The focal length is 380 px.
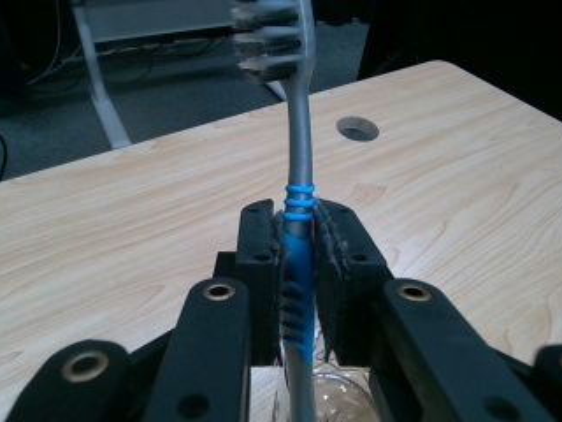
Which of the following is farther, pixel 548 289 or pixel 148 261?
pixel 548 289

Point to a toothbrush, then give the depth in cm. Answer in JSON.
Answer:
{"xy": [299, 176], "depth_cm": 9.4}

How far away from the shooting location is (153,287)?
0.28 meters

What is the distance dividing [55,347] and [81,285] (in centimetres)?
4.7

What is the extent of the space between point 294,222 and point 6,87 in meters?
1.56

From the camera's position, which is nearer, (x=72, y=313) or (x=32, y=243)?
(x=72, y=313)

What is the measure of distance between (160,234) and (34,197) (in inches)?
4.84

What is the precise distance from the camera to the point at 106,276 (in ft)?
0.92

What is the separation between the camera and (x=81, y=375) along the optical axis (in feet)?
0.18

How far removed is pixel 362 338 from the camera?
7.8 cm

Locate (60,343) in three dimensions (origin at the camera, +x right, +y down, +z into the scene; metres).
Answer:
(-0.146, 0.088, 0.242)

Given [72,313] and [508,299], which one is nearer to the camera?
[72,313]

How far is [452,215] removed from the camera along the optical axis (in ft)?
1.21

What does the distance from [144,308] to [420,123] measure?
376 millimetres

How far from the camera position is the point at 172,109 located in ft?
5.04

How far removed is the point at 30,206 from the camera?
31.6 centimetres

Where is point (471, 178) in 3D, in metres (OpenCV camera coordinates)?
(0.197, -0.034, 0.407)

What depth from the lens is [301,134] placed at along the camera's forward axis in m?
0.10
